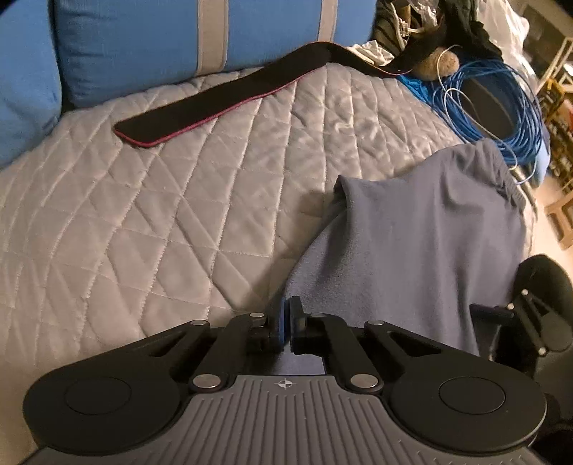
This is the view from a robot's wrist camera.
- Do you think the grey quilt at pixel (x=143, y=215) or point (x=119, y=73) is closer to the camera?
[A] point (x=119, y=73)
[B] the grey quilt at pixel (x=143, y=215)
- B
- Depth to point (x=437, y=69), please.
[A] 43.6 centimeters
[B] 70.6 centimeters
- A
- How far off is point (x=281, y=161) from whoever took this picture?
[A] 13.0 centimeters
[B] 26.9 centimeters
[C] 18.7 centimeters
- B
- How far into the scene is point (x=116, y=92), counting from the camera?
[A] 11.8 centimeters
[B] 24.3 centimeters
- B
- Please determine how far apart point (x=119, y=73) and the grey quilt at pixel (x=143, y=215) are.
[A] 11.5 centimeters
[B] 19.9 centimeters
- B
